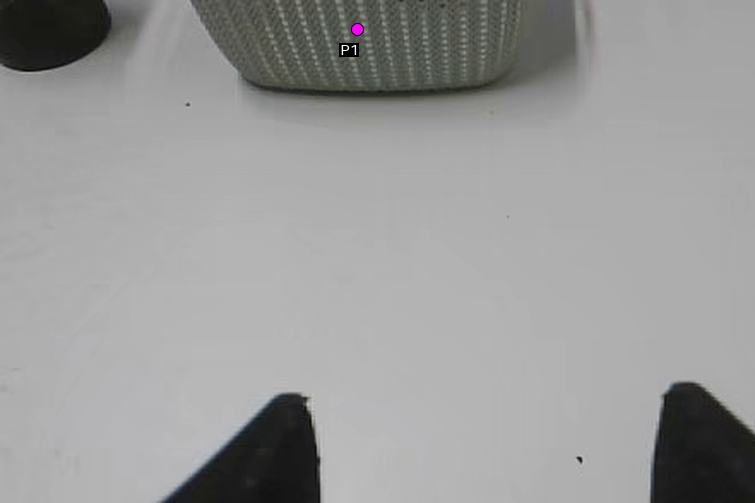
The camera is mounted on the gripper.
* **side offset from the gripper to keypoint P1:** Left: 0.064 m
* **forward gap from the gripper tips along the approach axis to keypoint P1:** 0.376 m
